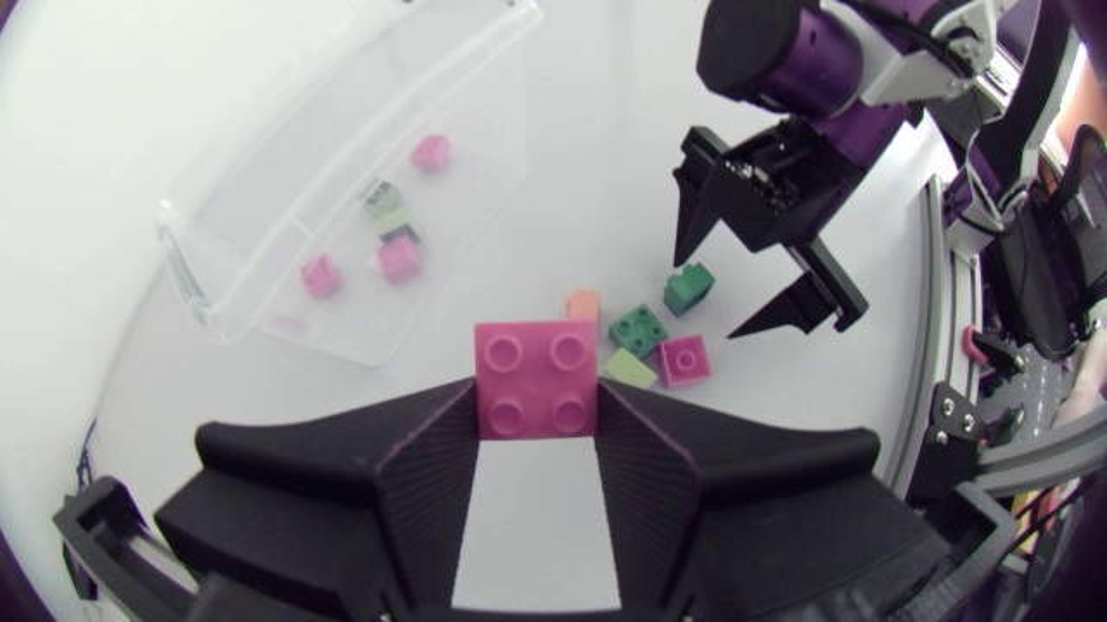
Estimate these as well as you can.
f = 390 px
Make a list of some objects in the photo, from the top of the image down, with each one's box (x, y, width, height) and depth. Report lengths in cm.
1. clear plastic bin: [157, 0, 384, 365], 28.5 cm
2. light green toy brick: [363, 181, 40, 37], 20.4 cm
3. light green toy brick: [372, 206, 47, 36], 22.2 cm
4. dark green toy brick: [662, 263, 52, 53], 26.3 cm
5. dark green toy brick: [609, 304, 59, 54], 26.6 cm
6. light green toy brick: [602, 347, 55, 42], 24.5 cm

